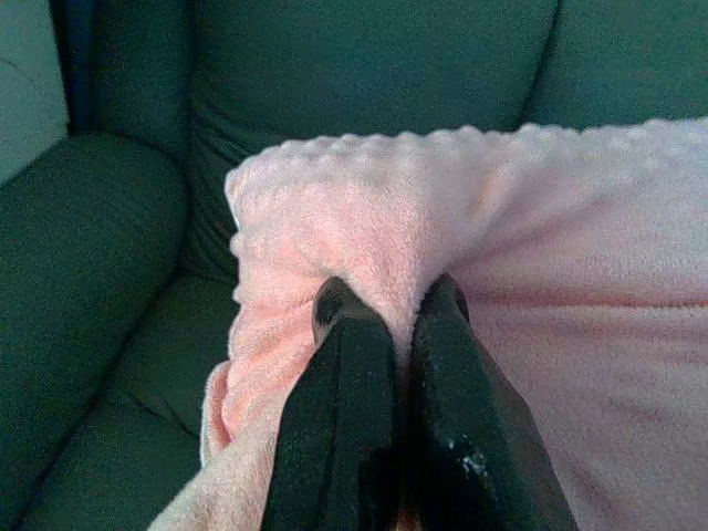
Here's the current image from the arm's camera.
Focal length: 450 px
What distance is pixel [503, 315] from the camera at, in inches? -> about 4.3 in
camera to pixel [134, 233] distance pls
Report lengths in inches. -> about 22.6 in
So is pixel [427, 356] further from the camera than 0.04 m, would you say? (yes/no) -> yes
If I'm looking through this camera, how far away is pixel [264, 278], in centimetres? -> about 13.2 cm
